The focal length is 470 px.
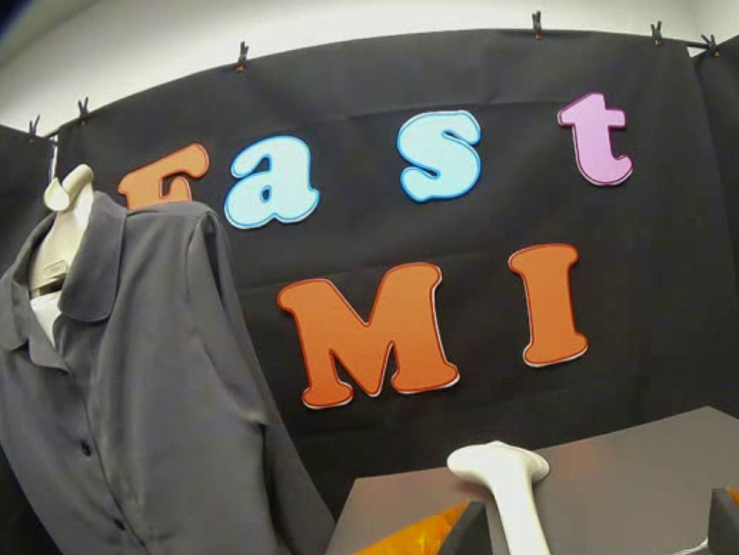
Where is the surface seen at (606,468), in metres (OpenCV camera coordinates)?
(0.252, 0.254, 0.440)

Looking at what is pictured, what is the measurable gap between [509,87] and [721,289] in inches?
35.18

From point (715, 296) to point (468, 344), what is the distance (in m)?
0.720

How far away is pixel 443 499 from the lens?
482 millimetres

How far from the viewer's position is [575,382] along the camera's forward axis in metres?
1.090

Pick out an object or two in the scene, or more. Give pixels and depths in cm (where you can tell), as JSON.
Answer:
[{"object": "dark grey shirt", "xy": [139, 411]}, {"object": "grey cabinet", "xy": [653, 498], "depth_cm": 33.7}]

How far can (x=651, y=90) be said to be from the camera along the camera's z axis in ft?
3.641

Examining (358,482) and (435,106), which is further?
(435,106)

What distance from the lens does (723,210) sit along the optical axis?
1034 millimetres

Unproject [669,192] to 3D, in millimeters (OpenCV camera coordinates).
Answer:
(802, -295, 1084)

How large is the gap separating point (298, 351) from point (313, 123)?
0.636 metres

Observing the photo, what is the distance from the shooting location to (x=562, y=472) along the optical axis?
0.469 m

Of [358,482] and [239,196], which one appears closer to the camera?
[358,482]

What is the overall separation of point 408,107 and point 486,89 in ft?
0.715

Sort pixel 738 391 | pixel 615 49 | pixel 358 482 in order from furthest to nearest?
pixel 615 49 > pixel 738 391 > pixel 358 482

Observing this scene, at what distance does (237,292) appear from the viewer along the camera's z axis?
44.55 inches

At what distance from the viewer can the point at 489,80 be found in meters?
1.151

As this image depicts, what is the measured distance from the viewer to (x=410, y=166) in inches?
44.93
